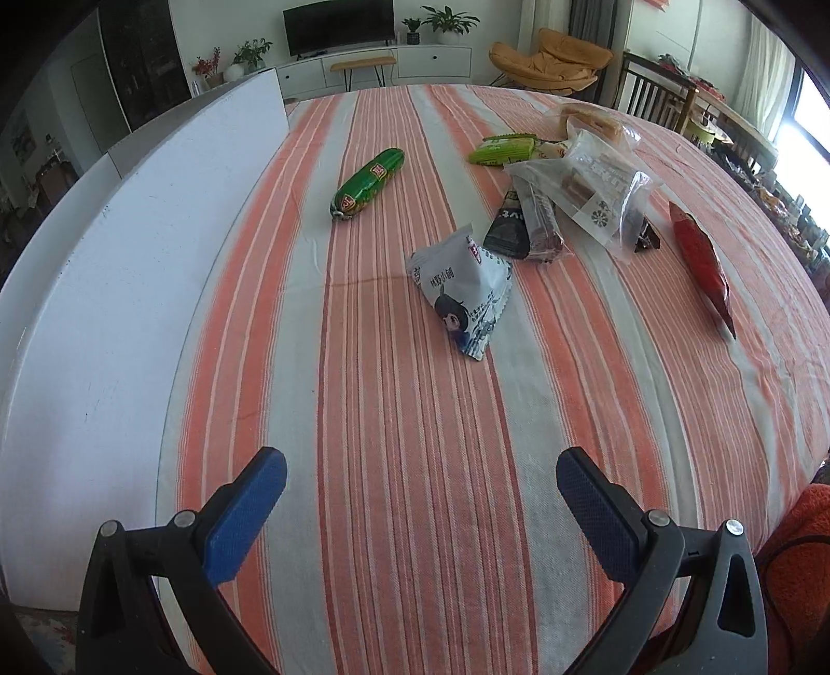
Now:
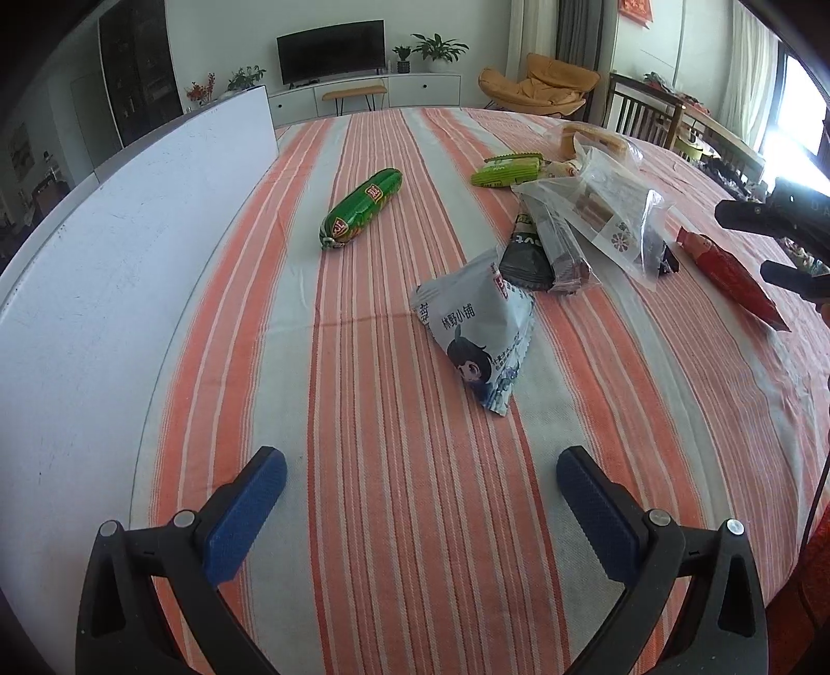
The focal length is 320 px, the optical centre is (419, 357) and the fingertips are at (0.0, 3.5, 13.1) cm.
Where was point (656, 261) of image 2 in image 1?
[635, 238]
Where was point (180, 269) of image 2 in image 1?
[205, 238]
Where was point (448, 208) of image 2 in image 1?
[445, 185]
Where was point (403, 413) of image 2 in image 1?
[397, 356]
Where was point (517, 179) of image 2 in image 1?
[511, 159]
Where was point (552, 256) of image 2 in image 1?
[530, 229]
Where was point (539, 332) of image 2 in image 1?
[515, 293]
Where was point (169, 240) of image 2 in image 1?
[196, 213]
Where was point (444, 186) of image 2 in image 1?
[444, 163]
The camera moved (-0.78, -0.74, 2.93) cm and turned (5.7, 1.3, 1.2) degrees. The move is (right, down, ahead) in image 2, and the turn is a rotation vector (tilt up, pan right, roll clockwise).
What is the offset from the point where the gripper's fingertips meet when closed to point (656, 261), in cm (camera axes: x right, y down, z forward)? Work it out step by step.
In image 1: (635, 238)
Lens distortion: too large to triangulate
Depth by eye ≈ 16.0 cm
Right of the camera ≈ 15.6 cm
Down from the camera ≈ -6.2 cm
From the fingertips = (right, down, depth) - fingertips = (15.6, -6.2, 16.0) - (0.0, 3.5, 13.1) = (15.6, -9.7, 2.9) cm
If I closed now, would that point be between the fingertips? no
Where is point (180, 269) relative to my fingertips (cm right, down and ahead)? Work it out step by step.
In image 1: (205, 238)
Lens distortion: too large to triangulate
Depth by eye ≈ 15.2 cm
Right of the camera ≈ -14.9 cm
Down from the camera ≈ -5.5 cm
From the fingertips = (right, down, depth) - fingertips = (-14.9, -5.5, 15.2) - (0.0, 3.5, 13.1) = (-14.9, -9.0, 2.1) cm
If I closed now, would that point be between the fingertips? no
